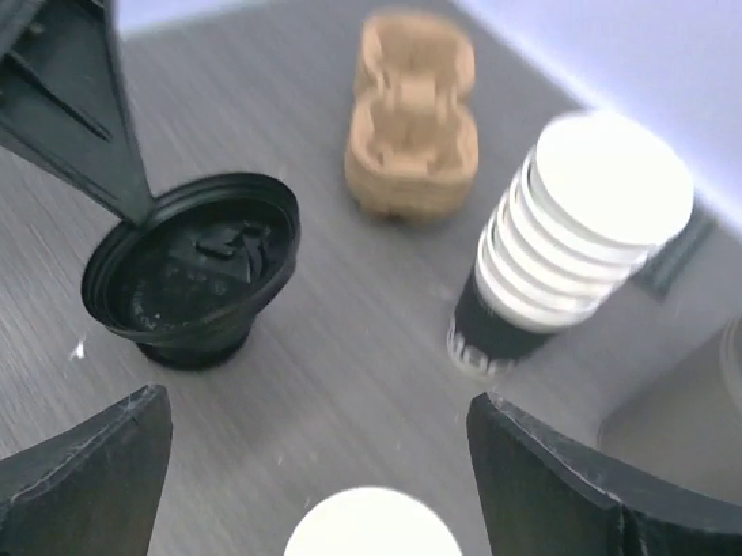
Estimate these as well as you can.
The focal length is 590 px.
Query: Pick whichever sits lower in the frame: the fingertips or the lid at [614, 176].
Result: The fingertips are lower in the frame.
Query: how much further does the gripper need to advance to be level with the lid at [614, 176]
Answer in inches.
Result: 7.4 in.
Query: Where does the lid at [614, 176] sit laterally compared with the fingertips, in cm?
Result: Around 15.8 cm right.
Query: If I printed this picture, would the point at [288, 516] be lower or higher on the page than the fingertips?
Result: The point at [288, 516] is lower in the picture.
